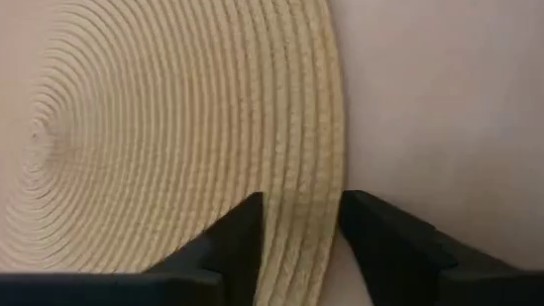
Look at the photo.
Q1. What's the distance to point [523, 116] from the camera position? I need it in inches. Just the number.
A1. 2.6

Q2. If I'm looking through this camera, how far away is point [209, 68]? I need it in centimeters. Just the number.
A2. 11.0

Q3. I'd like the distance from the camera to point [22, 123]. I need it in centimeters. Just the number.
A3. 16.9

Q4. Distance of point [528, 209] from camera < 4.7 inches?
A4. yes

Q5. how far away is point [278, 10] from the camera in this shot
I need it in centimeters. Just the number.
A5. 9.7

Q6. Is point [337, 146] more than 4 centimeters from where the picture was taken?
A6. yes

